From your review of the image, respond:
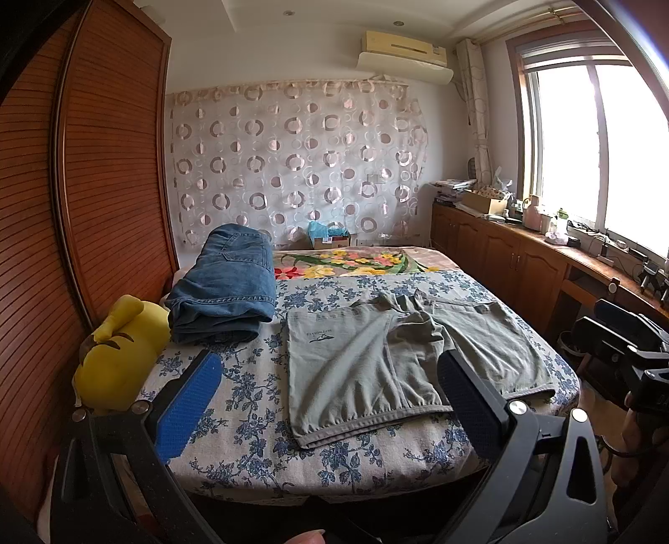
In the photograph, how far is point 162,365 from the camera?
1.047ft

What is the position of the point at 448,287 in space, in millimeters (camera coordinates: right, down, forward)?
(278, 12, 550)

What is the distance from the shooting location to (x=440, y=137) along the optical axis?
76.02 inches

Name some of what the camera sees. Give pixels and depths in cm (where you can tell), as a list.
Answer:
- floral blanket [347,262]: 135.6 cm
- blue-flowered bed sheet [251,402]: 27.8 cm
- yellow plush toy [117,360]: 39.0 cm
- wooden wardrobe [84,209]

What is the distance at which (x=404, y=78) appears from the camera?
5.502 feet

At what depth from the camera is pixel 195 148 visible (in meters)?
1.751

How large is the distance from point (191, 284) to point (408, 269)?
1.128m

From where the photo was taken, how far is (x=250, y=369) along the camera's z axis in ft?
1.085

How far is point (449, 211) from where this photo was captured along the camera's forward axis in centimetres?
196.3

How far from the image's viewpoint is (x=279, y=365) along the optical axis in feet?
1.128

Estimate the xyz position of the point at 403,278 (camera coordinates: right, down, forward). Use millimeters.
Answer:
(180, -8, 597)

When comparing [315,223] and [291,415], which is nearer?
[291,415]

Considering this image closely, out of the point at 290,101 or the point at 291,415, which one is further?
the point at 290,101

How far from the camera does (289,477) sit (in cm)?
19.2

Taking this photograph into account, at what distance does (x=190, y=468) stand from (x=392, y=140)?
2322mm

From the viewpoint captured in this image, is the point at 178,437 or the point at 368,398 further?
the point at 368,398

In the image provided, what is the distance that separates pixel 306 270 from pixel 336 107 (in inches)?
57.93

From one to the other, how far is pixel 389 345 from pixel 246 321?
218mm
